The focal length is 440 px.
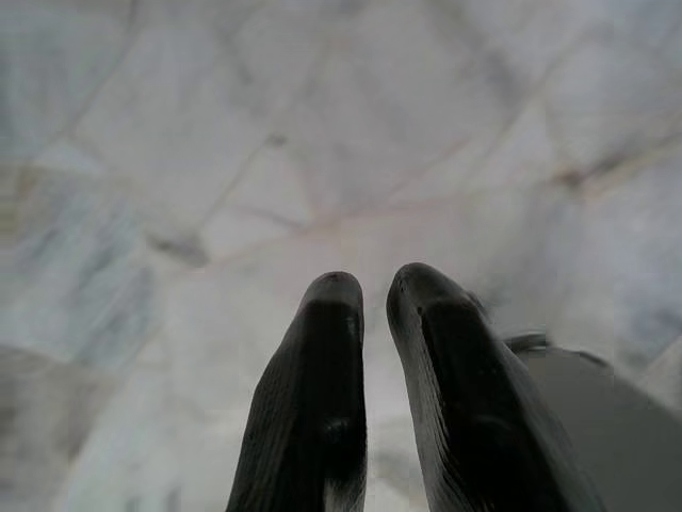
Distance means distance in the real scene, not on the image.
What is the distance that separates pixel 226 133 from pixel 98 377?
49.4cm

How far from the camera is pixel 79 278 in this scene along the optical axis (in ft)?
2.57

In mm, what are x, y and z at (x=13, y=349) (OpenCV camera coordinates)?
(-616, 174, 802)

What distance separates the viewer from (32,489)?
792mm

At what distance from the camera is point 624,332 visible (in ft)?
1.97

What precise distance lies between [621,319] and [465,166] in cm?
30.9

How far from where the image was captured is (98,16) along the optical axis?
81.4 cm

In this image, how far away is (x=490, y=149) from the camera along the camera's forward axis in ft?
2.18

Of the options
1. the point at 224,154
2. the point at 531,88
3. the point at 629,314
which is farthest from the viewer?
the point at 224,154

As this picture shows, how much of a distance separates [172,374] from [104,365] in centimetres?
13.2

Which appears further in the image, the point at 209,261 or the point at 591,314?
the point at 209,261

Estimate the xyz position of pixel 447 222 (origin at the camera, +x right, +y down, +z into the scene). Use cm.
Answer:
(15.5, -5.0, 65.8)

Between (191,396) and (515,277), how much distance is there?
0.57 metres

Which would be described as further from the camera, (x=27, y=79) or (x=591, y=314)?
(x=27, y=79)

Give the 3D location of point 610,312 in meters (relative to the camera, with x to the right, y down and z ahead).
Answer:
(0.372, 0.079, 0.606)

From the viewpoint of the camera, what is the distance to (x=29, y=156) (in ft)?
2.67

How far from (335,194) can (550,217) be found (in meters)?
0.33

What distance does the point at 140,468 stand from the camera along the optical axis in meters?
0.77

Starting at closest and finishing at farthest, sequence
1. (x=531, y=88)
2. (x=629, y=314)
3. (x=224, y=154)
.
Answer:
(x=629, y=314)
(x=531, y=88)
(x=224, y=154)

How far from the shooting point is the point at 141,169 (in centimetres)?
77.7

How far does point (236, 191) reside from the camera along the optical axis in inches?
29.27

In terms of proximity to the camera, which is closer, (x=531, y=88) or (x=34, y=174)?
(x=531, y=88)

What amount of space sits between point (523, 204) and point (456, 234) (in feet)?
0.35
